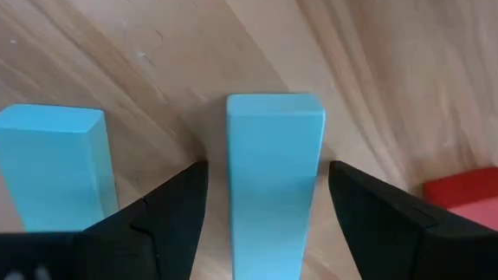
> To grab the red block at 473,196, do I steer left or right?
Right
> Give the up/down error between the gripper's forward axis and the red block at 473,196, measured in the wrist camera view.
0.008 metres down
